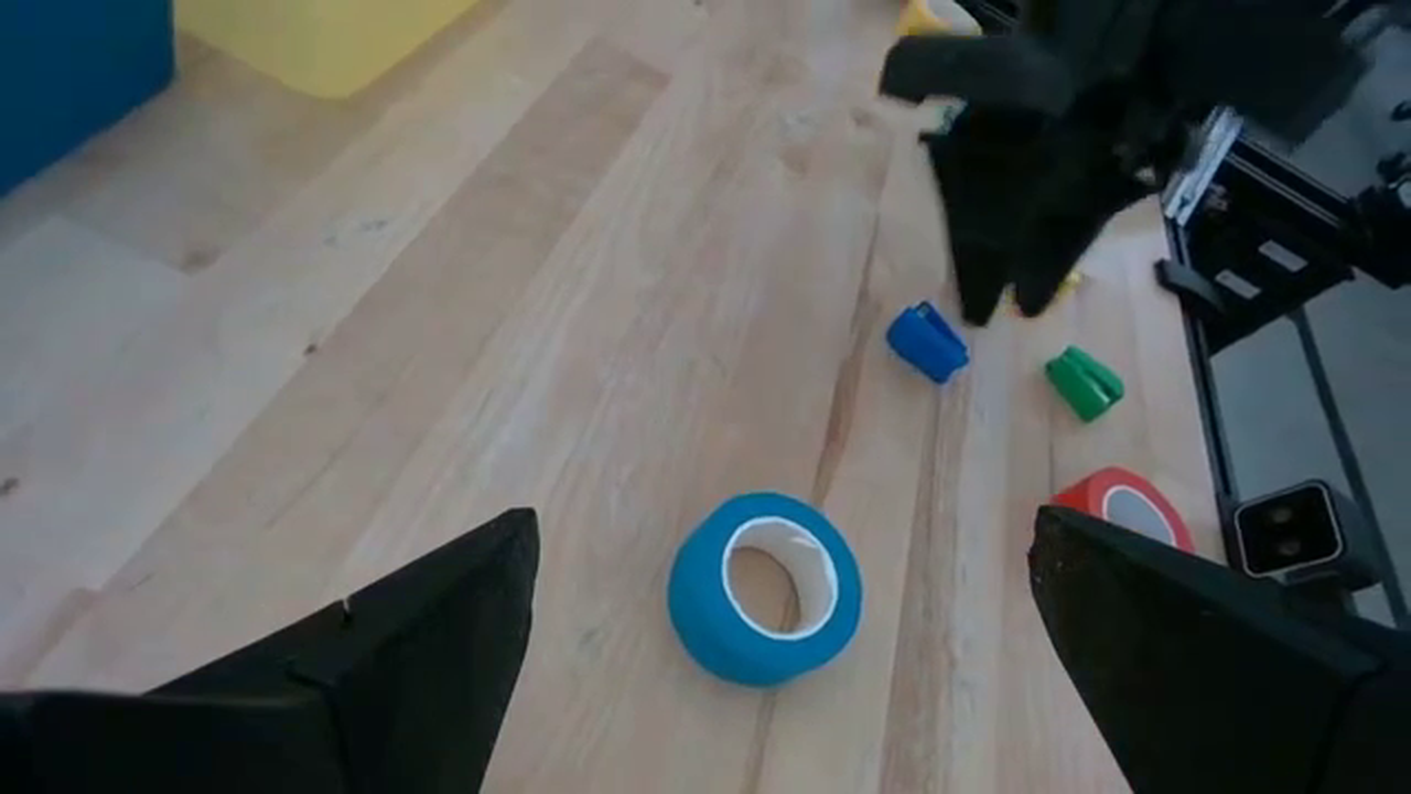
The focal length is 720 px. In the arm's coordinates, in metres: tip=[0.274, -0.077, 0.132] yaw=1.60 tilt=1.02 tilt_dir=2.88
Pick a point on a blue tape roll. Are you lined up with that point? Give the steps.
Blue tape roll: pixel (757, 658)
Where the gripper would land if lowered straight down: (557, 707)
Error right in the image ≈ 0.054 m
Error up in the image ≈ 0.014 m
Image right, in the arm's axes = (cos(yaw), sin(yaw)) = (cos(1.60), sin(1.60)) = (-0.029, 1.000)
Image up, in the arm's axes = (-sin(yaw), cos(yaw)) = (-1.000, -0.029)
Move = error right × image right + error up × image up = 0.054 × (-0.029, 1.000) + 0.014 × (-1.000, -0.029) = (-0.016, 0.054) m
Goal = tip + move = (0.274, -0.077) + (-0.016, 0.054) = (0.258, -0.023) m
Distance to move = √((-0.016)² + 0.054²) = 0.056 m
Lined up (within 0.02 m)? 0.056 ≥ 0.02, so no
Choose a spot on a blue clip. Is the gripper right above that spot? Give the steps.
Blue clip: pixel (922, 340)
Where the gripper would land if lowered straight down: (557, 707)
Error right in the image ≈ 0.151 m
Error up in the image ≈ 0.174 m
Image right, in the arm's axes = (cos(yaw), sin(yaw)) = (cos(1.60), sin(1.60)) = (-0.029, 1.000)
Image up, in the arm's axes = (-sin(yaw), cos(yaw)) = (-1.000, -0.029)
Move = error right × image right + error up × image up = 0.151 × (-0.029, 1.000) + 0.174 × (-1.000, -0.029) = (-0.178, 0.146) m
Goal = tip + move = (0.274, -0.077) + (-0.178, 0.146) = (0.096, 0.069) m
Distance to move = √((-0.178)² + 0.146²) = 0.230 m
Lined up (within 0.02 m)? 0.230 ≥ 0.02, so no
